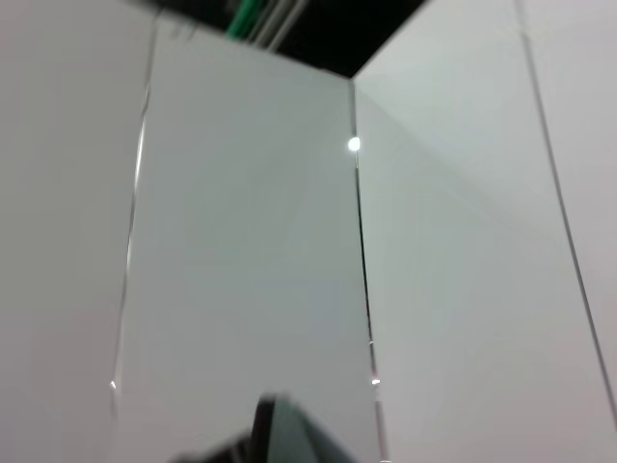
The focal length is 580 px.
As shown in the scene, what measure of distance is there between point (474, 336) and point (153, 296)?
1.423 ft

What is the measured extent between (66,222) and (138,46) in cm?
32.6

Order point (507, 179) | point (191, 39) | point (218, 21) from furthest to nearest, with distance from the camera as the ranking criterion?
point (218, 21), point (191, 39), point (507, 179)

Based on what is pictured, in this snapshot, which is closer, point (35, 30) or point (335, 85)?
point (35, 30)

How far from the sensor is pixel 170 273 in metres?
0.831

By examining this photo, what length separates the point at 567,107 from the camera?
0.670 metres

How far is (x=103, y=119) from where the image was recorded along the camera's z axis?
2.855 ft

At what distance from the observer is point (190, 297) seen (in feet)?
2.726

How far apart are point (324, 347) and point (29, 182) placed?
475 mm

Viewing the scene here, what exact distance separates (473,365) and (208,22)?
6.871 feet

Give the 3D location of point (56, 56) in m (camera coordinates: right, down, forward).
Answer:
(-0.381, -0.260, 0.869)

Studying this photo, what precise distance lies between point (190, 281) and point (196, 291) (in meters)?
0.018

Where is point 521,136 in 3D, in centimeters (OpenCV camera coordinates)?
(25.5, -11.9, 72.7)

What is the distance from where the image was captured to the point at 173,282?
828mm

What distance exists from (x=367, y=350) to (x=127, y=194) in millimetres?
434

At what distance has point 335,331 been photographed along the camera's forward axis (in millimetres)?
909

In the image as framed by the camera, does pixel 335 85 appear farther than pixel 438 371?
Yes

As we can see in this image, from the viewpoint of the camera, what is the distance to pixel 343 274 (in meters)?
0.957

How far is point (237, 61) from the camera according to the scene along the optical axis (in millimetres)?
1028

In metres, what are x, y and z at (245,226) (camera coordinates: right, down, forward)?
(-0.109, -0.010, 0.912)

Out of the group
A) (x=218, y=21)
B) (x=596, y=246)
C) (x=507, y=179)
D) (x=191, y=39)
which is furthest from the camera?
(x=218, y=21)

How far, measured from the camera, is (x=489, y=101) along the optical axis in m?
0.786

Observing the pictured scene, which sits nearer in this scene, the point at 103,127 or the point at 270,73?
the point at 103,127
